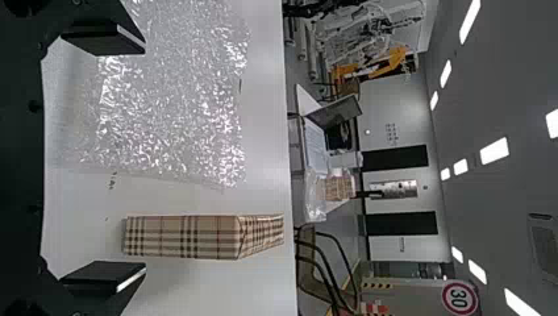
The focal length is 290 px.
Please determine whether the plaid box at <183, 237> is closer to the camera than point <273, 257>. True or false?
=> True
